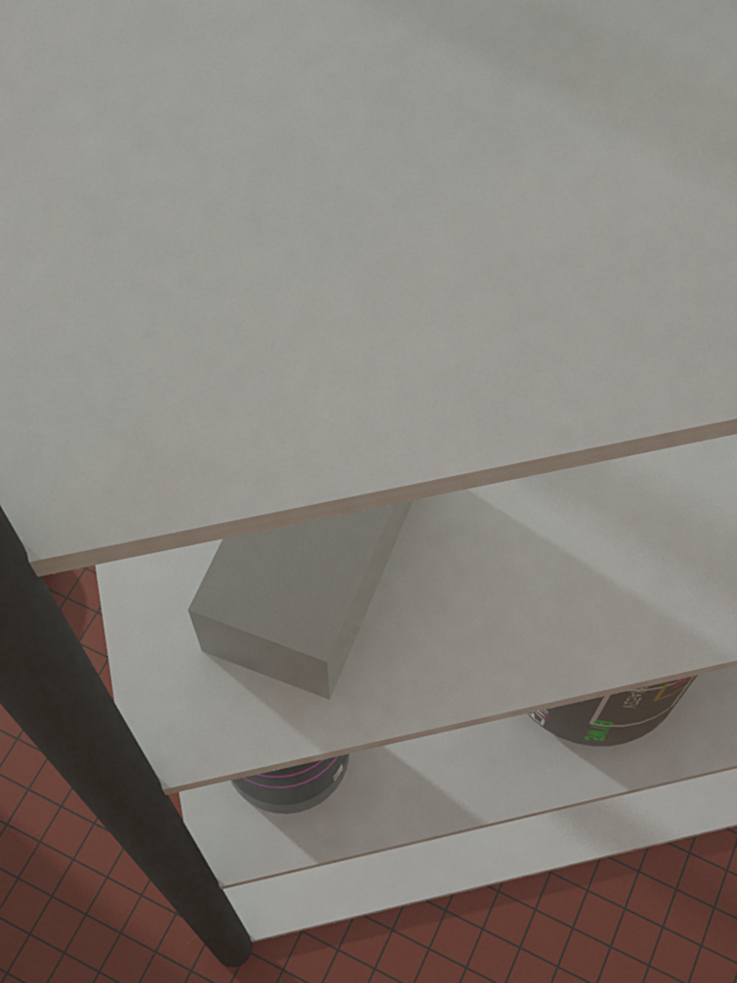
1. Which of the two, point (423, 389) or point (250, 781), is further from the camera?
Point (250, 781).
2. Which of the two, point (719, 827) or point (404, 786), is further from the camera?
Point (719, 827).
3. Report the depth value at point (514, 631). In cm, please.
35.2 centimetres.
